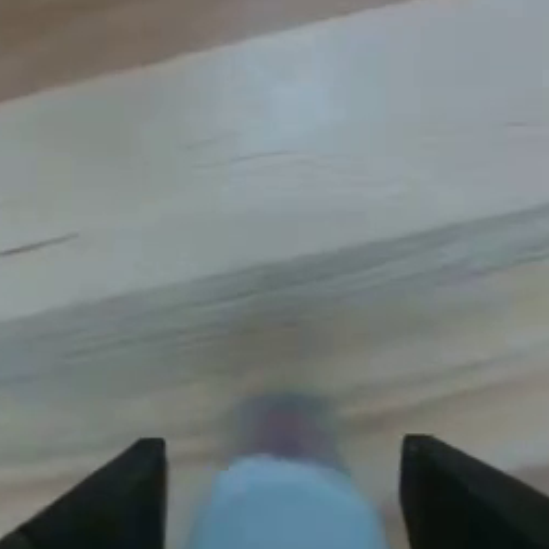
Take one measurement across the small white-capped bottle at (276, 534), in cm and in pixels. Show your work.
Physical size ≈ 2.3 cm
Edges: (192, 534), (384, 534)
Size in the image = 384 - 192 = 192 px
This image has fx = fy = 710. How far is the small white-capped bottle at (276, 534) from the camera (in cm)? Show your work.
Depth = focal length * physical size / size in the image = 710 * 2.3 / 192 = 8.5 cm
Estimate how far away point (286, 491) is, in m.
0.086
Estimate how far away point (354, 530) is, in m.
0.085
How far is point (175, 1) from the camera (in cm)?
13.8
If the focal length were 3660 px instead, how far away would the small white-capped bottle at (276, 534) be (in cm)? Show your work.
Depth = focal length * physical size / size in the image = 3660 * 2.3 / 192 = 43.8 cm
